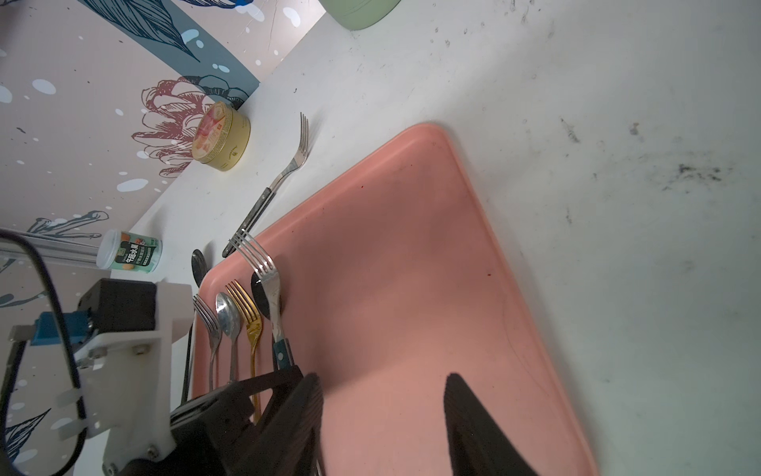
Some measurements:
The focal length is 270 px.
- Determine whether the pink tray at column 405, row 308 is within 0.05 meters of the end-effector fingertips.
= No
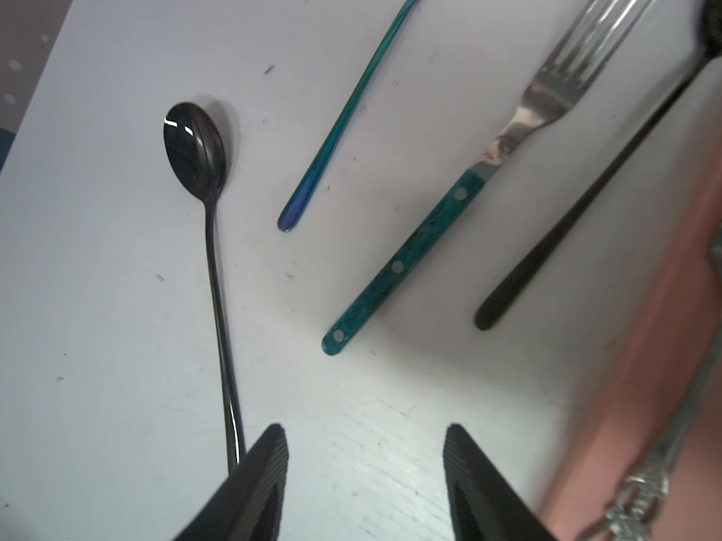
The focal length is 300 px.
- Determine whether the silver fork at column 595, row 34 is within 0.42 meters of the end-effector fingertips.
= Yes
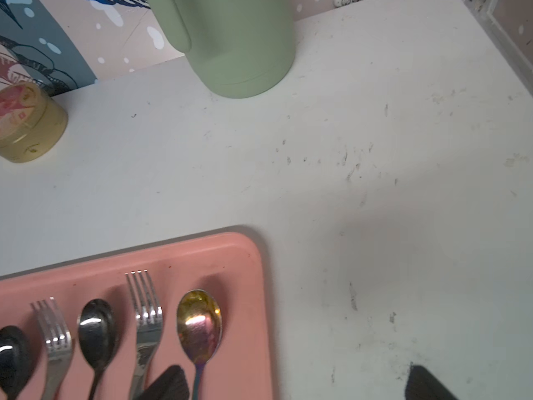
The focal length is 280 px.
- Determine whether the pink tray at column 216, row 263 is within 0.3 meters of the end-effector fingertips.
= Yes
